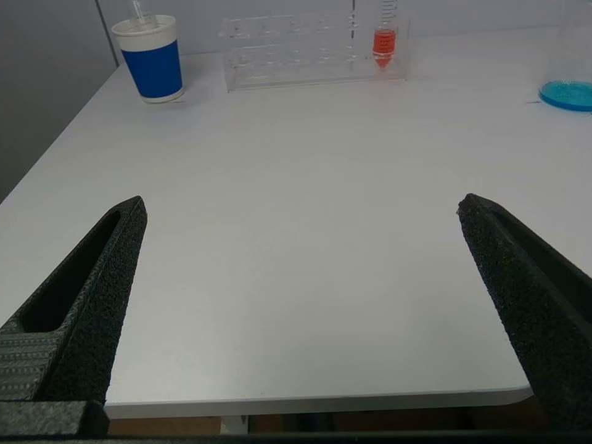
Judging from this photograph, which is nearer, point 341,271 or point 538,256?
point 538,256

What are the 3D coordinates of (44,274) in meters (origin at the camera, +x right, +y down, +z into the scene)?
(-0.197, 0.041, 0.301)

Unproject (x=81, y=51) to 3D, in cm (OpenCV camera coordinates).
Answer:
(-38.5, -30.6, 68.8)

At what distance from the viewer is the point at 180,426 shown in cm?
23.5

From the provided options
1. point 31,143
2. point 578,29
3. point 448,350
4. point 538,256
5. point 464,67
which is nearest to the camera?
point 538,256

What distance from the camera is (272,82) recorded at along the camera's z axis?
1.779 feet

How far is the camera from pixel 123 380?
0.766 feet

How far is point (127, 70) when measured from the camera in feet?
2.086

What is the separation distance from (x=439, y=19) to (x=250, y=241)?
1.795ft

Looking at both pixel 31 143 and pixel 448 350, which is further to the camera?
pixel 31 143

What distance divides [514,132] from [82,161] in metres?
0.458

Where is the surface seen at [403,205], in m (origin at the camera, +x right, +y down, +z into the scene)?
(0.090, -0.014, 0.338)

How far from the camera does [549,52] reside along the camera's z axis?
576 mm

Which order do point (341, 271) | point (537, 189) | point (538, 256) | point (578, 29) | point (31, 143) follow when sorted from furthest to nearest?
point (31, 143) > point (578, 29) > point (537, 189) > point (341, 271) > point (538, 256)

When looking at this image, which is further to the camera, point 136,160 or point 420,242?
point 136,160

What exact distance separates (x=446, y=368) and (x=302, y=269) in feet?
0.369

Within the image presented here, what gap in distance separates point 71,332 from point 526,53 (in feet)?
2.225

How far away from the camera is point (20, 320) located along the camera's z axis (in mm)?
74

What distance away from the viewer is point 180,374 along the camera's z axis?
9.24 inches

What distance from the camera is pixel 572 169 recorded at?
360mm

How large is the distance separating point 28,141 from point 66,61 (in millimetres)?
236

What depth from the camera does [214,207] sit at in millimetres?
351

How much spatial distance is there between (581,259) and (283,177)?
0.240 m
